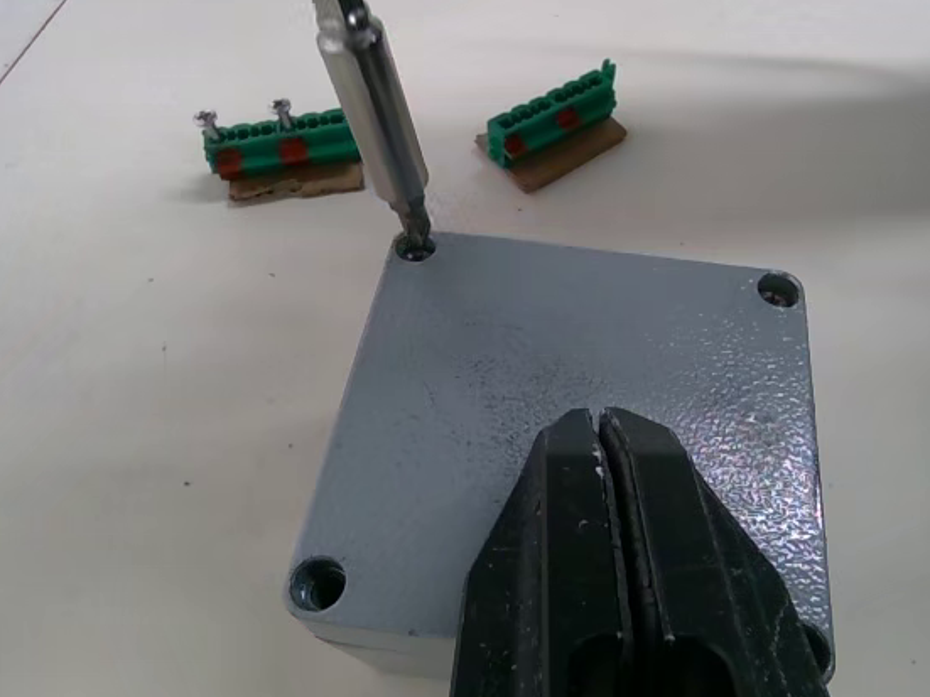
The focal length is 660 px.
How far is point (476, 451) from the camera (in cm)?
10.2
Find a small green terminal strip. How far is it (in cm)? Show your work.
Pixel: (537, 124)
Opposite edges: (487, 150), (613, 85)
Size in pixels = sqrt((613 - 487)**2 + (150 - 85)**2) = 142 px
Actual size ~ 4.4 cm
Distance from the camera = focal length * actual size / size in pixels = 660 * 4.4 / 142 = 20.5 cm
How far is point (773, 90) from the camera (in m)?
0.246
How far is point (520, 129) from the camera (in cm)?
19.7
